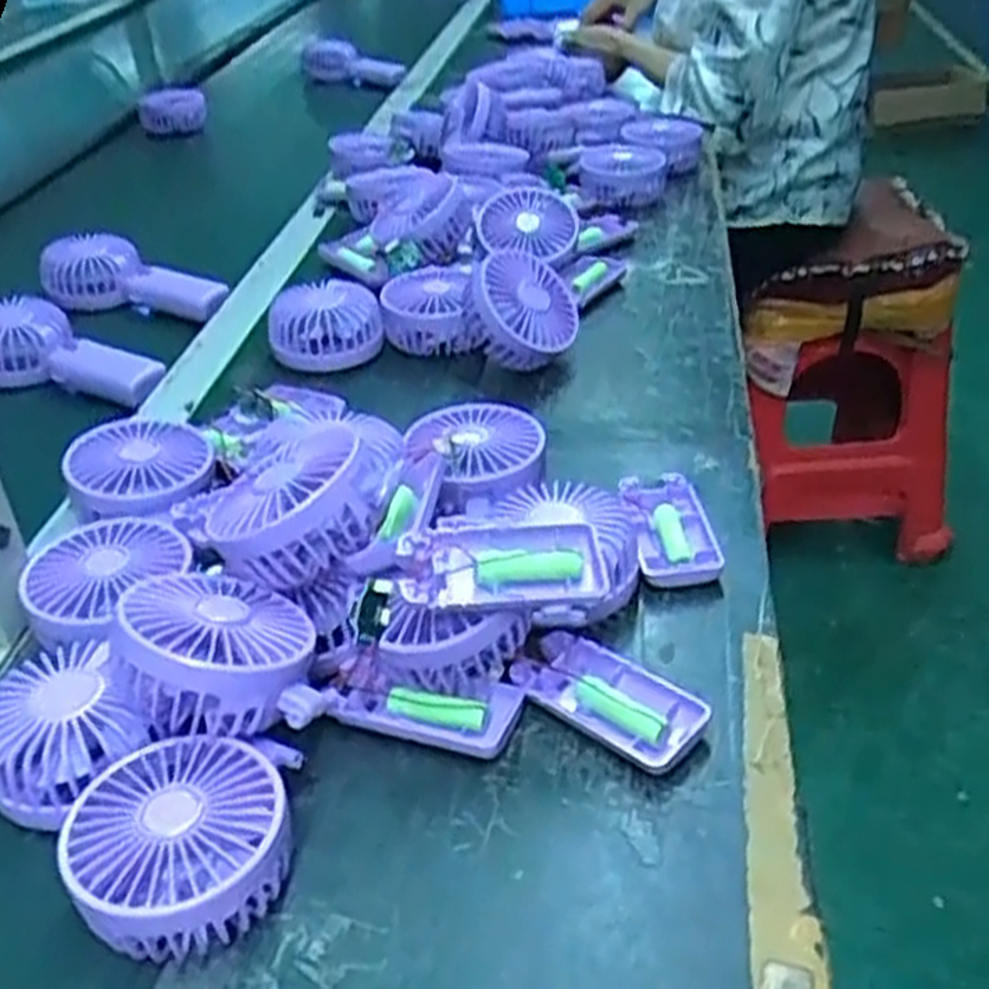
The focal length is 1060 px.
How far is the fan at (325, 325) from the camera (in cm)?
83.8
